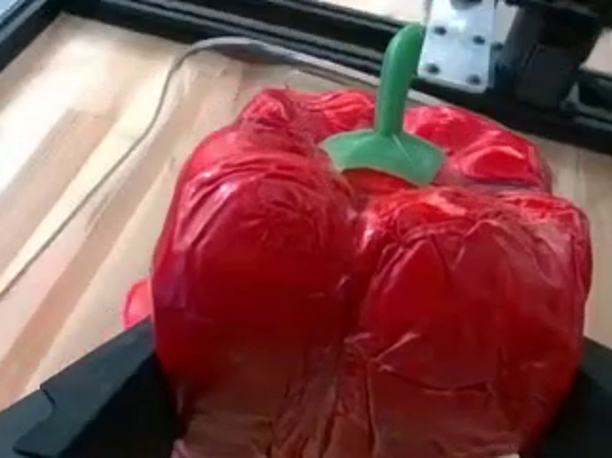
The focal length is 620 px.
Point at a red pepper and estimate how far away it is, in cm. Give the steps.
Pixel: (369, 297)
Endpoints: (158, 243), (572, 375)
Size in pixels = √((572 - 158)² + (375 - 243)²) = 435 px
Physical size ≈ 5.7 cm
Distance from the camera = focal length · physical size / size in pixels = 620 · 5.7 / 435 = 8.1 cm
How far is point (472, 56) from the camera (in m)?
0.453
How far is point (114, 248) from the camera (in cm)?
34.1
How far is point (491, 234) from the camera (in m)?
0.076
